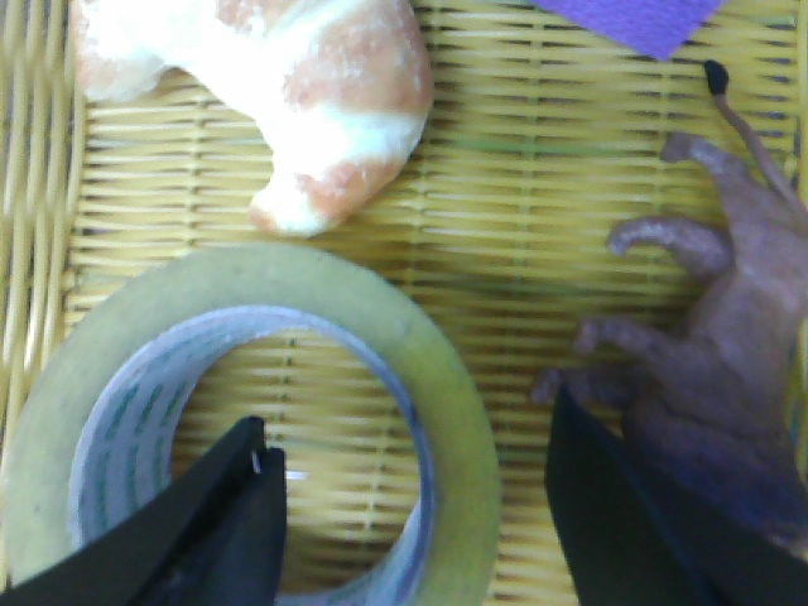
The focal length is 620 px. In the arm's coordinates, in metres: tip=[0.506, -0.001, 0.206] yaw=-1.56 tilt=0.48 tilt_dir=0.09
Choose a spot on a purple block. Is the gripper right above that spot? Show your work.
Purple block: at (654, 25)
Going straight down, the gripper lands at: (419, 443)
Error right in the image ≈ 0.066 m
Error up in the image ≈ 0.107 m
Image right, in the arm's axes = (cos(yaw), sin(yaw)) = (cos(-1.56), sin(-1.56)) = (0.011, -1.000)
Image up, in the arm's axes = (-sin(yaw), cos(yaw)) = (1.000, 0.011)
Move = error right · image right + error up · image up = 0.066 · (0.011, -1.000) + 0.107 · (1.000, 0.011) = (0.108, -0.065) m
Goal = tip + move = (0.506, -0.001) + (0.108, -0.065) = (0.614, -0.066) m
Length of the move = √(0.108² + (-0.065)²) = 0.126 m
Lined up (within 0.02 m)? 0.126 ≥ 0.02, so no
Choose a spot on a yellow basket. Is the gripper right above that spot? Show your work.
Yellow basket: at (551, 120)
Going straight down, the gripper lands at: (419, 443)
Error right in the image ≈ 0.042 m
Error up in the image ≈ 0.092 m
Image right, in the arm's axes = (cos(yaw), sin(yaw)) = (cos(-1.56), sin(-1.56)) = (0.011, -1.000)
Image up, in the arm's axes = (-sin(yaw), cos(yaw)) = (1.000, 0.011)
Move = error right · image right + error up · image up = 0.042 · (0.011, -1.000) + 0.092 · (1.000, 0.011) = (0.092, -0.041) m
Goal = tip + move = (0.506, -0.001) + (0.092, -0.041) = (0.598, -0.042) m
Length of the move = √(0.092² + (-0.041)²) = 0.101 m
Lined up (within 0.02 m)? 0.101 ≥ 0.02, so no
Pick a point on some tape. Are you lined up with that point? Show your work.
Tape: at (91, 448)
Going straight down, the gripper lands at: (419, 443)
Error right in the image ≈ -0.076 m
Error up in the image ≈ 0.000 m
Image right, in the arm's axes = (cos(yaw), sin(yaw)) = (cos(-1.56), sin(-1.56)) = (0.011, -1.000)
Image up, in the arm's axes = (-sin(yaw), cos(yaw)) = (1.000, 0.011)
Move = error right · image right + error up · image up = -0.076 · (0.011, -1.000) + 0.000 · (1.000, 0.011) = (-0.001, 0.076) m
Goal = tip + move = (0.506, -0.001) + (-0.001, 0.076) = (0.505, 0.075) m
Length of the move = √((-0.001)² + 0.076²) = 0.076 m
Lined up (within 0.02 m)? 0.076 ≥ 0.02, so no
